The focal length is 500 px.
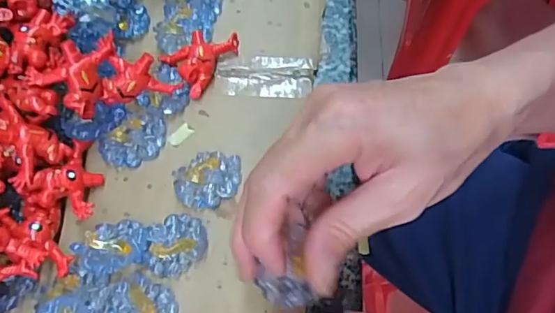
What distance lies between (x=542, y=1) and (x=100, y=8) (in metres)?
1.189

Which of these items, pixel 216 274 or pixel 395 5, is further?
pixel 395 5

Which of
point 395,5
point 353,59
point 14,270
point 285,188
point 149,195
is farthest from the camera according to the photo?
point 395,5

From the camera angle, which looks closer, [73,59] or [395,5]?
[73,59]

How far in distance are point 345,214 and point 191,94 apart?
0.140 m

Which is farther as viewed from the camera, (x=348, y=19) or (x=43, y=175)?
(x=348, y=19)

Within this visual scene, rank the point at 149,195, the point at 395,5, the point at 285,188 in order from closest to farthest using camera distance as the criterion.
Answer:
the point at 285,188, the point at 149,195, the point at 395,5

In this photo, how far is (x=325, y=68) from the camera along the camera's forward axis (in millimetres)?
318

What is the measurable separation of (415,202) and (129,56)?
0.211 metres

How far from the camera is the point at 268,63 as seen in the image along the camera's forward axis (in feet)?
1.033

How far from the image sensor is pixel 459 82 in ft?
0.727

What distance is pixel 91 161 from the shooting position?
28.9 centimetres

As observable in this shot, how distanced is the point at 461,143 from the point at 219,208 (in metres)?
0.135

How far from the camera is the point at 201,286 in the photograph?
0.262 m

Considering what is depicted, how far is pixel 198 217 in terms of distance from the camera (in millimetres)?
274

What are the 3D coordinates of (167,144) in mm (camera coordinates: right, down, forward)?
(-65, -7, 293)

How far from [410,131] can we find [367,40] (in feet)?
3.620

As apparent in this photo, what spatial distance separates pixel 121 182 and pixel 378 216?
6.07 inches

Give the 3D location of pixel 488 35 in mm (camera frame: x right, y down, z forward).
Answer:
(538, -309, 1270)

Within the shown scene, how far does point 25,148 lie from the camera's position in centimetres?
25.5

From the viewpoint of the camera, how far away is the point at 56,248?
259 millimetres

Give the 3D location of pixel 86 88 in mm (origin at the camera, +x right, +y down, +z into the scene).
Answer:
(-102, -37, 267)

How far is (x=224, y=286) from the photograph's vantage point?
26.1 centimetres
